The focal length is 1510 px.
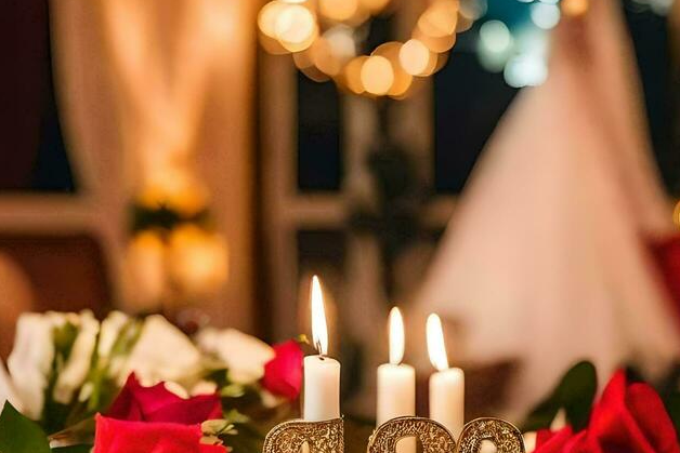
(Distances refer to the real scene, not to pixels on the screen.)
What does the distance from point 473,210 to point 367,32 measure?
1.85 metres

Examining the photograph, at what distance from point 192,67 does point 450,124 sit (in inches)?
42.8

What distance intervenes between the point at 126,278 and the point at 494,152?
5.39 ft

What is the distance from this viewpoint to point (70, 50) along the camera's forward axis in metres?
5.36

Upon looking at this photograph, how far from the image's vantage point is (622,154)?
172 inches

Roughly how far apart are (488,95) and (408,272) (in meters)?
0.81

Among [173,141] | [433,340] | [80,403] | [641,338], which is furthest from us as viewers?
[173,141]

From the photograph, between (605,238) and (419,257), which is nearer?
(605,238)

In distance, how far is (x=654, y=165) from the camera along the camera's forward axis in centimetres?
526

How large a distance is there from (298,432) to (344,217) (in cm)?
465

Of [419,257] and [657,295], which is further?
[419,257]

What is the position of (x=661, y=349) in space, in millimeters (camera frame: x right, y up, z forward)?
(846, -325, 3982)

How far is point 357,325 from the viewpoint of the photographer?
5799 millimetres

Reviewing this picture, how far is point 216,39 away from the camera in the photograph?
18.4 feet

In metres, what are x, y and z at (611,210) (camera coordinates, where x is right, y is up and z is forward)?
(0.75, 0.04, 4.16)

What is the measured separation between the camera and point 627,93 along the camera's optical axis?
441 centimetres

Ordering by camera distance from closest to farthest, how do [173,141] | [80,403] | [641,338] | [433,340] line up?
[433,340] < [80,403] < [641,338] < [173,141]

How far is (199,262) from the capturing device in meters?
5.40

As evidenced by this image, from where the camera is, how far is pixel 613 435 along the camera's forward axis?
1147mm

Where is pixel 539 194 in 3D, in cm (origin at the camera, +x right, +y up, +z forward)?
(55, 9, 417)

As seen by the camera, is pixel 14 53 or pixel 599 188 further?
pixel 14 53

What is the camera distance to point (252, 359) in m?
1.43

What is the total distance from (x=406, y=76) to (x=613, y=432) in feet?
15.9
